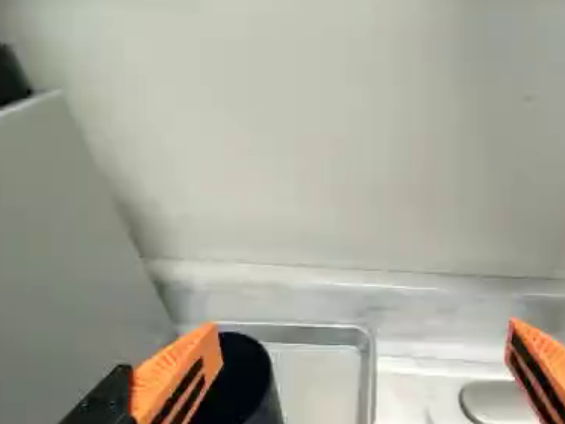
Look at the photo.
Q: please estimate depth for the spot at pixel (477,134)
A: 31.6 cm
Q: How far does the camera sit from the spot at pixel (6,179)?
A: 29.4 cm
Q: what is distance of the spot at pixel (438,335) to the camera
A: 41.7 cm
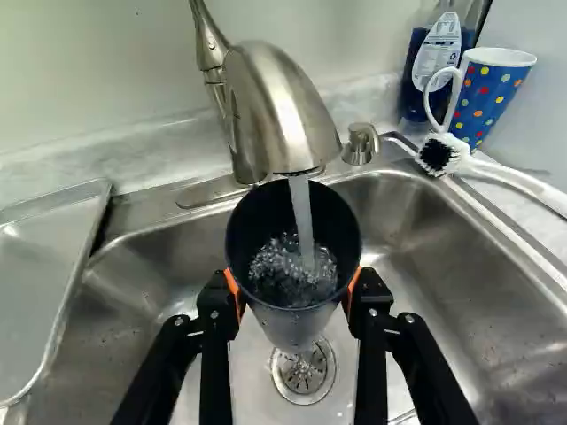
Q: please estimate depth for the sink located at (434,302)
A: 37.7 cm
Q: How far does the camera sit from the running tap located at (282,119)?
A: 10.6 cm
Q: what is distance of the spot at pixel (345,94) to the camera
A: 38.8 cm
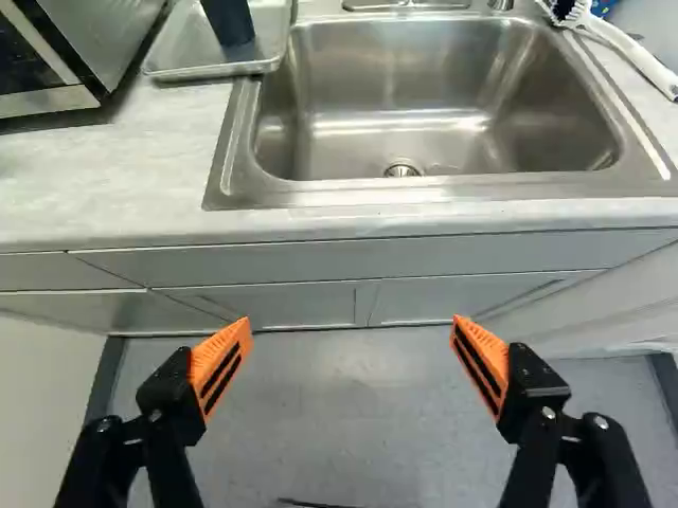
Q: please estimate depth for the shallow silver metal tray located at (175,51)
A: 42.1 cm
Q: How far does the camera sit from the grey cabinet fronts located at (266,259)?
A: 37.8 cm
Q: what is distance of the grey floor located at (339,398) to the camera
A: 99.0 cm
